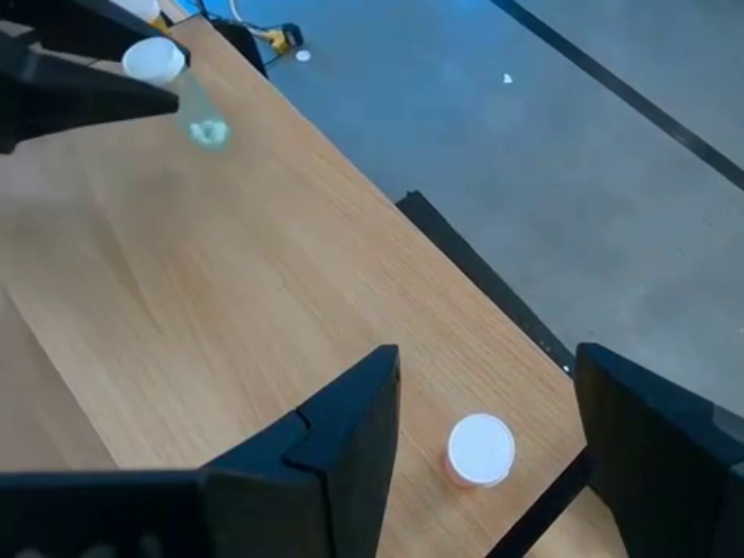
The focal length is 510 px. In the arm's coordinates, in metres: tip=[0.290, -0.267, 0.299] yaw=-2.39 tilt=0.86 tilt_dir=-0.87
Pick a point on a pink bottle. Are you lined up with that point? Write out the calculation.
Pink bottle: at (482, 449)
Spot straight below the gripper: (459, 447)
Offset right in the picture ≈ 0.009 m
Offset up in the picture ≈ 0.000 m
Picture right, in the arm's axes = (cos(yaw), sin(yaw)) = (cos(-2.39), sin(-2.39)) = (-0.731, -0.683)
Picture up, in the arm's axes = (-sin(yaw), cos(yaw)) = (0.683, -0.731)
Move = offset right × picture right + offset up × picture up = 0.009 × (-0.731, -0.683) + 0.000 × (0.683, -0.731) = (-0.007, -0.006) m
Goal = tip + move = (0.290, -0.267) + (-0.007, -0.006) = (0.283, -0.273) m
Distance to move = √((-0.007)² + (-0.006)²) = 0.009 m
Lined up (within 0.02 m)? 0.009 < 0.02, so yes
